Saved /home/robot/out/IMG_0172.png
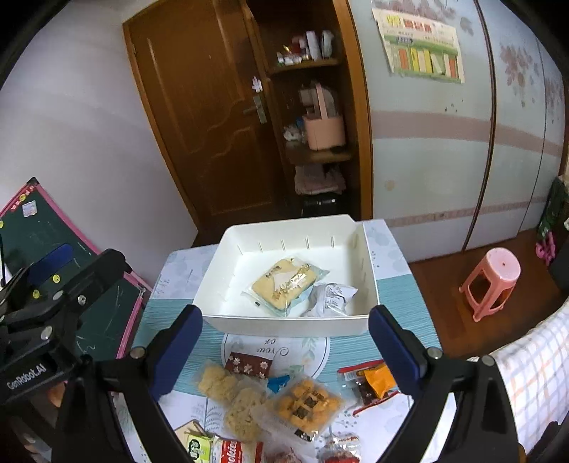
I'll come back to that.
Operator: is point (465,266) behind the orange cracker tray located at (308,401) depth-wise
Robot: yes
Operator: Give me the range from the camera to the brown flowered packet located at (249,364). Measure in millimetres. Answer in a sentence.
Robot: Along the camera's viewing axis, the brown flowered packet located at (249,364) is 327 mm out.
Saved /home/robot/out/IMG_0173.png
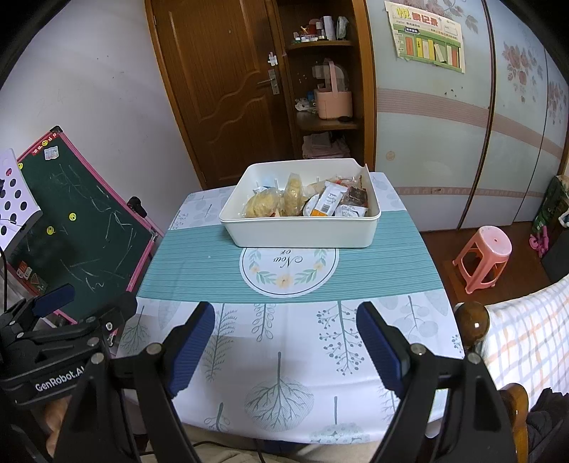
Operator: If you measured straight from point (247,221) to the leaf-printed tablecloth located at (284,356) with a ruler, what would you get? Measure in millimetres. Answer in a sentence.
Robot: The straight-line distance between point (247,221) and the leaf-printed tablecloth located at (284,356) is 248 mm.
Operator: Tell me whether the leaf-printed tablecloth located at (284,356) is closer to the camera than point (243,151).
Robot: yes
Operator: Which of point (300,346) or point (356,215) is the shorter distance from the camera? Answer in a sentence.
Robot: Comparing how far point (300,346) and point (356,215) are from the camera, the nearer is point (300,346).
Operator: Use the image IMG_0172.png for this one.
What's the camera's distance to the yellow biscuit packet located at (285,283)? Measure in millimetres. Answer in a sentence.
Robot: Along the camera's viewing axis, the yellow biscuit packet located at (285,283) is 423 mm out.
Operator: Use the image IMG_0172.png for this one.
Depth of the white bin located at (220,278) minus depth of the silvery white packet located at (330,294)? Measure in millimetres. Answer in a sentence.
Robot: The additional distance from the camera to the white bin located at (220,278), beyond the silvery white packet located at (330,294), is 108 mm.
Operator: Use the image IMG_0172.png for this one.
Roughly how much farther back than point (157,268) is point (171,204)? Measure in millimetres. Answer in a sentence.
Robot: Subtracting the depth of point (157,268) from that of point (171,204) gives 236 mm.
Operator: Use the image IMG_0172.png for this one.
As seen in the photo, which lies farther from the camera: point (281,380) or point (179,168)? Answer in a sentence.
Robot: Comparing point (281,380) with point (179,168), the object at greater depth is point (179,168).
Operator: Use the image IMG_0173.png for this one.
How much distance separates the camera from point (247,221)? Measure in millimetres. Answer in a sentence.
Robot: The estimated depth of point (247,221) from the camera is 405 mm.
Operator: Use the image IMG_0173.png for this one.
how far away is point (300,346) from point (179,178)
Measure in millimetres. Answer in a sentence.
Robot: Taking depth into account, point (179,178) and point (300,346) are 1571 mm apart.
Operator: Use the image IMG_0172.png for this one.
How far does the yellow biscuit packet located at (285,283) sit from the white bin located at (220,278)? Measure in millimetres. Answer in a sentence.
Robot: The estimated distance from the yellow biscuit packet located at (285,283) to the white bin located at (220,278) is 145 mm.
